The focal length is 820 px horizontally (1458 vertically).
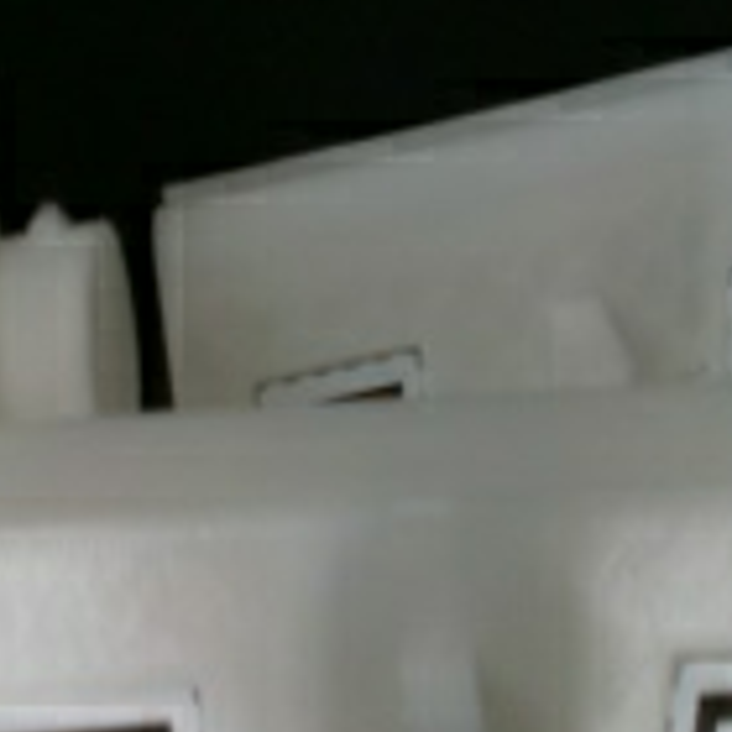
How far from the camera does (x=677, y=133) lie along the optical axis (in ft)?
0.407

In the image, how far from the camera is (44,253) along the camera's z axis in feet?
0.358

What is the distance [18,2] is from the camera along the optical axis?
131 millimetres

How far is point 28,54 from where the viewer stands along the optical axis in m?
0.133

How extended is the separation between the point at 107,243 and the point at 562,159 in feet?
0.218

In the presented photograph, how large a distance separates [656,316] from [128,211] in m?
0.086

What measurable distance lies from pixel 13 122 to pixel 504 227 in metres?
0.078

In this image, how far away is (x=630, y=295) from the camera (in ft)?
0.422

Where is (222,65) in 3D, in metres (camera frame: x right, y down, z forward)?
(-0.023, -0.027, 0.134)

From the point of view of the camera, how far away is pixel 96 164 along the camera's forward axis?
0.137 meters

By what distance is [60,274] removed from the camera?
108 millimetres

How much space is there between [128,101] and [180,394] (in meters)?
0.028

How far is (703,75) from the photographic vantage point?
0.126m

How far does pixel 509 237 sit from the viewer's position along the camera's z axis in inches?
5.00

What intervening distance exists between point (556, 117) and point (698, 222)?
0.024 meters

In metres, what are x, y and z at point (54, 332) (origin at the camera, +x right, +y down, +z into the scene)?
(-0.039, -0.002, 0.107)

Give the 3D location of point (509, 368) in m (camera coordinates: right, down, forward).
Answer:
(0.023, 0.000, 0.131)

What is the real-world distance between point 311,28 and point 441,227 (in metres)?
0.028
